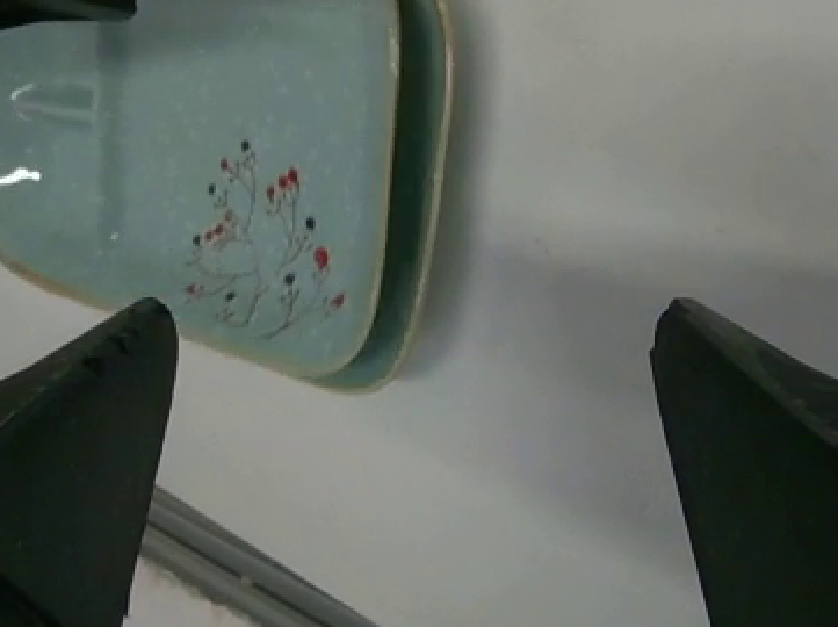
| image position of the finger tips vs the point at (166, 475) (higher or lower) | higher |
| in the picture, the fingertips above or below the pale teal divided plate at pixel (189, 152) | below |
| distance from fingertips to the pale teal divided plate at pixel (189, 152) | 18.3 centimeters |
